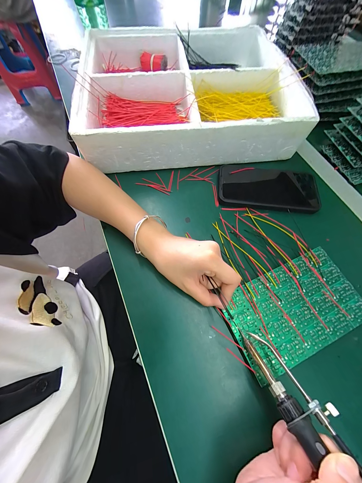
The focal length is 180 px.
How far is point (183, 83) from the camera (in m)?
0.31
